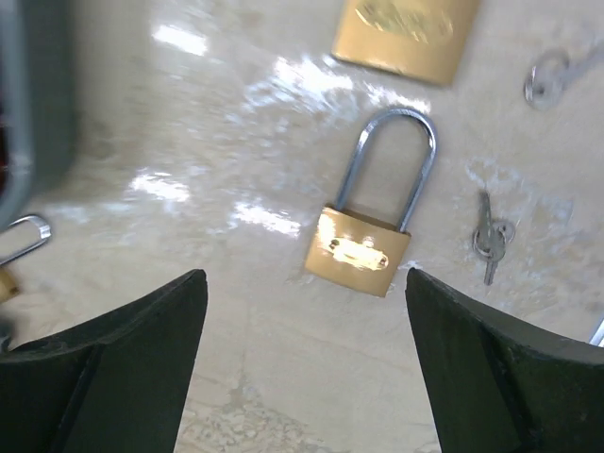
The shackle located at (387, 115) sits 21.9 cm from the camera.
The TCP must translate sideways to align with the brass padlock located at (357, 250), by 3.1 cm to the right.
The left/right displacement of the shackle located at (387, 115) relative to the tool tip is 4.7 cm to the right.
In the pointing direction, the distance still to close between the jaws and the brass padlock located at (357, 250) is 5.7 cm.
